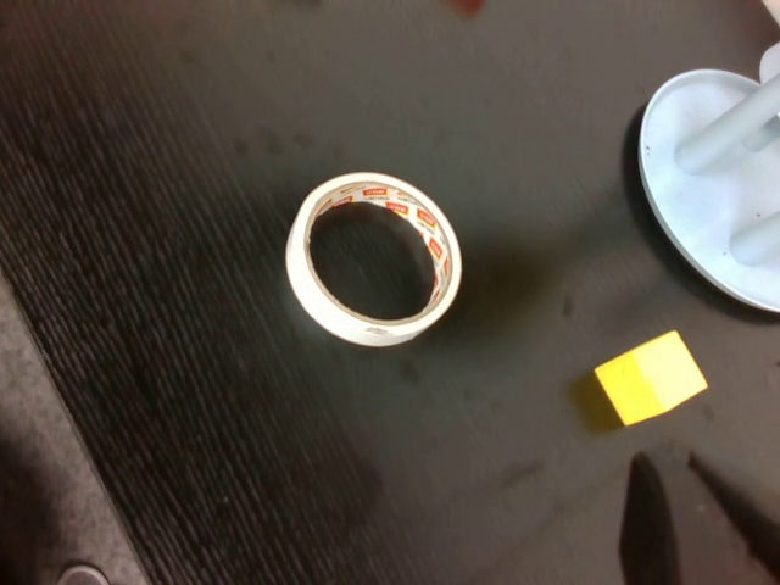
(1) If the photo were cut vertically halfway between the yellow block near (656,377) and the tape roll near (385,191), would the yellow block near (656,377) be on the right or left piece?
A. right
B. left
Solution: A
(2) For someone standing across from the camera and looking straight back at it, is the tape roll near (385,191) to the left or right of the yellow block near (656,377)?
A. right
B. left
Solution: A
